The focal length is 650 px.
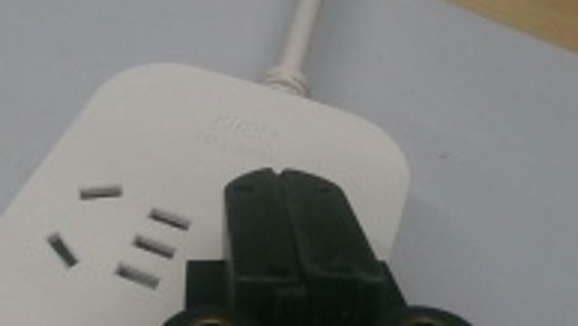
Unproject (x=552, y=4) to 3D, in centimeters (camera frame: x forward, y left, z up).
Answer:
(26.1, -9.8, 5.9)

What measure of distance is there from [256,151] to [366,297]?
5.9 cm

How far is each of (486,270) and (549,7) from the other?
0.464ft

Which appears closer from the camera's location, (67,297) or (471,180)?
(67,297)

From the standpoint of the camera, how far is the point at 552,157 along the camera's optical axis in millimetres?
182

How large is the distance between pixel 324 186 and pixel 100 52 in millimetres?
118

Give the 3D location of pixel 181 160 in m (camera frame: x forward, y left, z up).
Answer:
(0.125, 0.021, 0.001)

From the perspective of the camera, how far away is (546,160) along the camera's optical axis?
0.594 feet

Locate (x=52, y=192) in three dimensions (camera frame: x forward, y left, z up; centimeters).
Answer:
(11.6, 4.4, -0.5)

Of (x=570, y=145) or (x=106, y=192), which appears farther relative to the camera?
(x=570, y=145)

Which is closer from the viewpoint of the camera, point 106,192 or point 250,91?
point 106,192

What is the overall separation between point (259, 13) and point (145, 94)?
8.2 centimetres

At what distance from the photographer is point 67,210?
0.11 meters

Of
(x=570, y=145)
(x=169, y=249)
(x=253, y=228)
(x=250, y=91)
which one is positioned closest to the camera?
(x=253, y=228)

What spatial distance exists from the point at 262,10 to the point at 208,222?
112 millimetres

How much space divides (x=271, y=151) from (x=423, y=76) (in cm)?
8.3

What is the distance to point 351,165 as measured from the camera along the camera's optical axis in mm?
129

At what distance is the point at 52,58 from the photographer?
186mm

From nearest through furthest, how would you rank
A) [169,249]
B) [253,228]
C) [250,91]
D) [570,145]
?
[253,228], [169,249], [250,91], [570,145]

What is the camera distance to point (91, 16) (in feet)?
0.66

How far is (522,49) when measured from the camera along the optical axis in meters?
0.21

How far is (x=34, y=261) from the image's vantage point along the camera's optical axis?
0.348 feet

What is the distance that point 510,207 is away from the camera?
16.9 cm
